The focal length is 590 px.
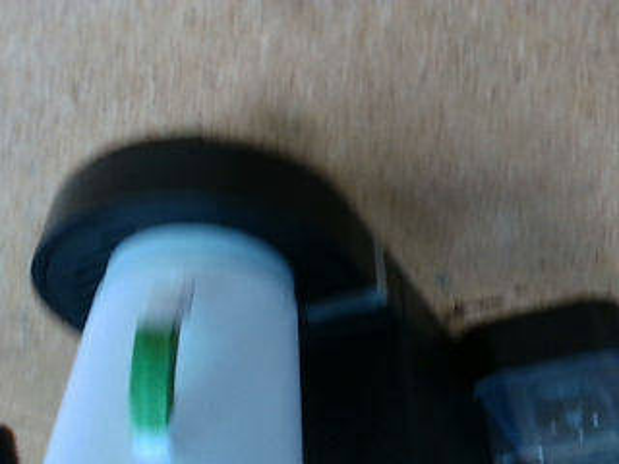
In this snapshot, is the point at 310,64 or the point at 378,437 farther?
the point at 378,437

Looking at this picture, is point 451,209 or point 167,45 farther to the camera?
point 451,209

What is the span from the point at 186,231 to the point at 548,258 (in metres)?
0.152

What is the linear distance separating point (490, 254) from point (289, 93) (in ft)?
0.381

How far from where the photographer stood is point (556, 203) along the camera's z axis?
0.221 metres

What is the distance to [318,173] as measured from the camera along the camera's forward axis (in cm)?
20.5

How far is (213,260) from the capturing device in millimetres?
177

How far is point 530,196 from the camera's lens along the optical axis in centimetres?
21.7

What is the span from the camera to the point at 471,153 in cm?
19.9

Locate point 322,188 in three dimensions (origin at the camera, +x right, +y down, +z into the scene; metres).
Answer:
(0.001, -0.014, 0.200)

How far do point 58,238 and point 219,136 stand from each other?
59 mm

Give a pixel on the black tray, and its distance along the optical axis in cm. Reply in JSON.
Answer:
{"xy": [184, 194], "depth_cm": 17.5}

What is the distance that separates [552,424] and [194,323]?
7.33 inches

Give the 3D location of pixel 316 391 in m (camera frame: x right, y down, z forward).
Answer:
(-0.001, 0.063, 0.233)

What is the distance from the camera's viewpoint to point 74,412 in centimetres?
14.6

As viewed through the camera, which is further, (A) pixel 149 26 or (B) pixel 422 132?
(B) pixel 422 132

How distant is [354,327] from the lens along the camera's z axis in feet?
0.768

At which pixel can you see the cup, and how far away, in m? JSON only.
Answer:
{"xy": [194, 377], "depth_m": 0.147}

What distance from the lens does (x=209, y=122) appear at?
7.37 inches
